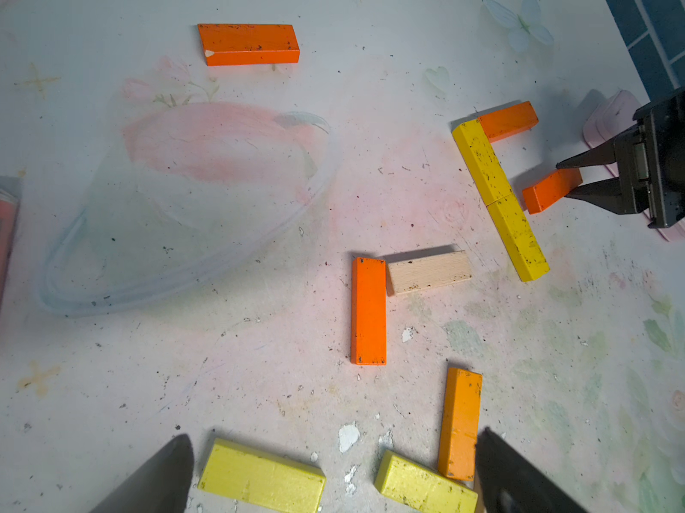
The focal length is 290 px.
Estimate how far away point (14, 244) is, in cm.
20.9
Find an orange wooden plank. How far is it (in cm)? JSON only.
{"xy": [544, 195], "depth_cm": 31.7}
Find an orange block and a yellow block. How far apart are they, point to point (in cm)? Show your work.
Orange block: pixel (233, 43), depth: about 26.4 cm
Yellow block: pixel (258, 478), depth: about 21.1 cm
Difference in the image plane: about 33.9 cm
Depth difference = 26.4 - 21.1 = 5.3 cm
Total distance = sqrt(difference in the image plane^2 + depth difference^2) = sqrt(33.9^2 + 5.3^2) = 34.3 cm
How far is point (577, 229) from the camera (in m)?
0.355
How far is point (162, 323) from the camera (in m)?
0.224
